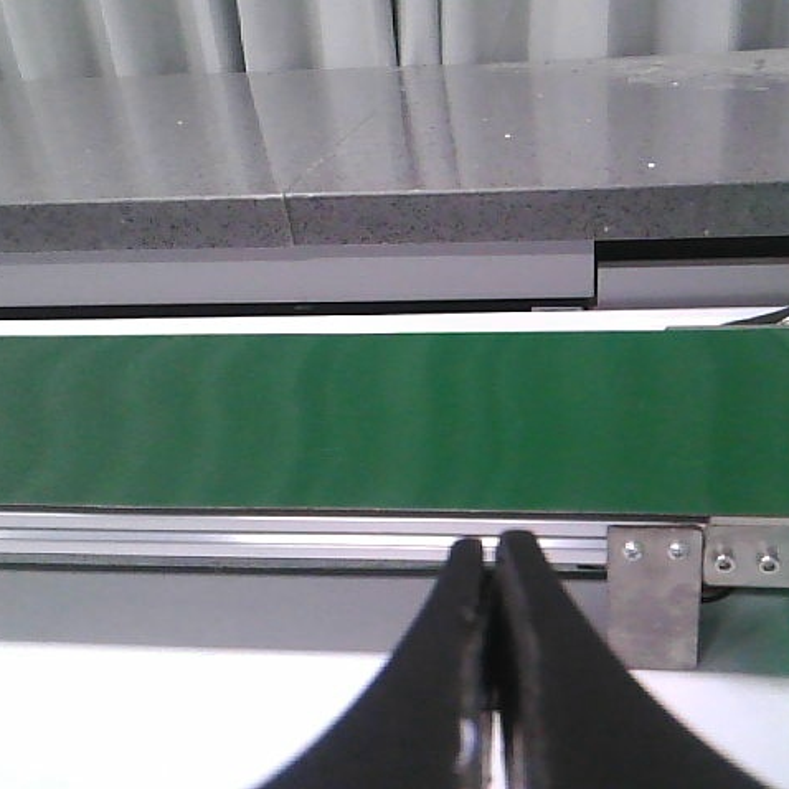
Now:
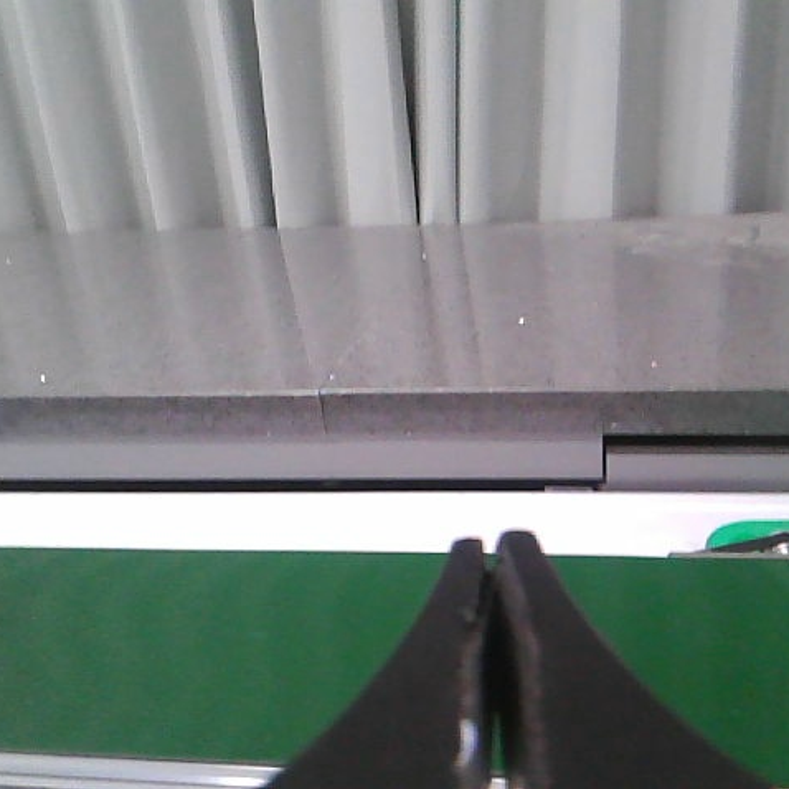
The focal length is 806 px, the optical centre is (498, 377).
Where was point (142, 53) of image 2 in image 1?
out of view
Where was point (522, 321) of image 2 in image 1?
[508, 136]
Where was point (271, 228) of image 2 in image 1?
[239, 73]
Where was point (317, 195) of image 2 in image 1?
[287, 31]
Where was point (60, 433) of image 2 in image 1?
[6, 248]
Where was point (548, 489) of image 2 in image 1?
[535, 309]
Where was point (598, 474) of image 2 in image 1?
[588, 292]
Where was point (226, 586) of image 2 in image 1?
[181, 367]
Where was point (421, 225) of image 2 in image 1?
[401, 67]
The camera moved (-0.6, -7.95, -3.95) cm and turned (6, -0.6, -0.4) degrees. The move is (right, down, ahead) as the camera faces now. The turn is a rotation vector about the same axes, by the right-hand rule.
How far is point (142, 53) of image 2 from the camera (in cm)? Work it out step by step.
Same point in image 1: out of view, so can't triangulate
Estimated depth ≈ 105.0 cm
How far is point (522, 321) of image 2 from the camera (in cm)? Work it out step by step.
Same point in image 1: (508, 136)
Lens distortion: small
Without the rotation = (508, 136) rotated by (-6, 0.6, 0.4) degrees = (517, 226)
Disparity in y = 226 - 321 = -95 px
Pixels from centre = 226 - 377 = -151 px
Depth = (focal length × move down - pixels from centre × move ahead) / disparity = (806 × (-7.95) - (-151) × (-3.95)) / (-95) = (-6407.7 - 596.45) / (-95) = -7004.15 / (-95) = 73.7 cm
